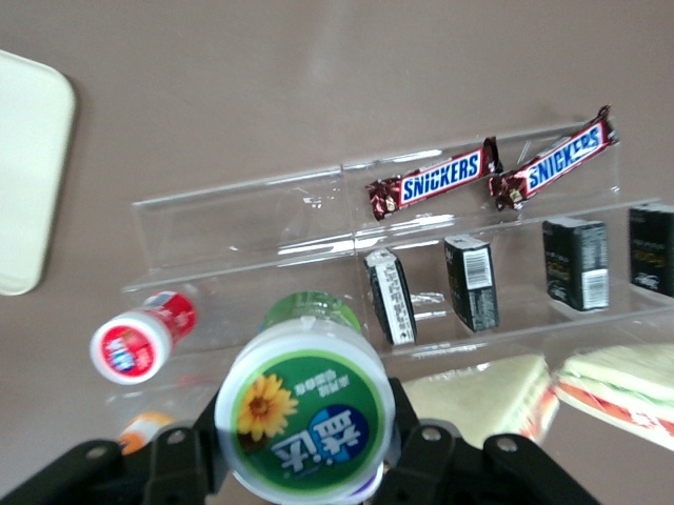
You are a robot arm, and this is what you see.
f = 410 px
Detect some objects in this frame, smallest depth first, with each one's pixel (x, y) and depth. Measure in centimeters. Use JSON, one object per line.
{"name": "sandwich", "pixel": [629, 388], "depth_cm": 29.2}
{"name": "sandwich", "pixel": [513, 395], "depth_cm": 29.6}
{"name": "red white bottle", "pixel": [130, 348], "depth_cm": 31.7}
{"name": "orange white bottle", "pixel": [141, 429], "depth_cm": 32.5}
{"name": "small black box", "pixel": [469, 260], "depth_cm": 32.6}
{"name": "small black box", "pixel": [575, 249], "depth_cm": 33.0}
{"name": "small black box", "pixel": [393, 307], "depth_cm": 33.6}
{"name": "small black box", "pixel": [651, 225], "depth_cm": 34.9}
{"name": "Snickers bar", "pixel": [511, 188], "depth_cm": 41.3}
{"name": "Snickers bar", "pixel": [388, 197], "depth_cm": 42.0}
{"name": "white plastic tray", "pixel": [37, 103], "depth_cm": 44.1}

